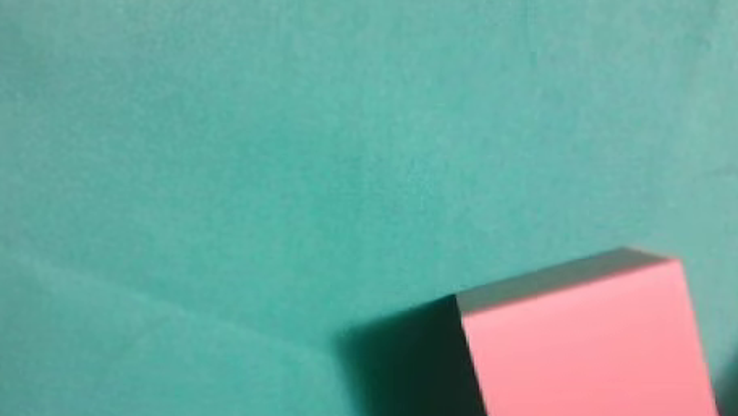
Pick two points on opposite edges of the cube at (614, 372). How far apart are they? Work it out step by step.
Actual span ≈ 3.0 cm
Edge pixels: (485, 405), (701, 350)
Span in the image = √((701 − 485)² + (405 − 350)²) = 223 px
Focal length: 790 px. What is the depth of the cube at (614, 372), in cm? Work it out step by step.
Distance = focal length × actual span / span in the image = 790 × 3.0 / 223 = 10.6 cm
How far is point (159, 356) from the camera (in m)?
0.151
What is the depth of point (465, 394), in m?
0.145
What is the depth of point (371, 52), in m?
0.137
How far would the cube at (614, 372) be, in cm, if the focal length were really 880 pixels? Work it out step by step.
Distance = focal length × actual span / span in the image = 880 × 3.0 / 223 = 11.8 cm
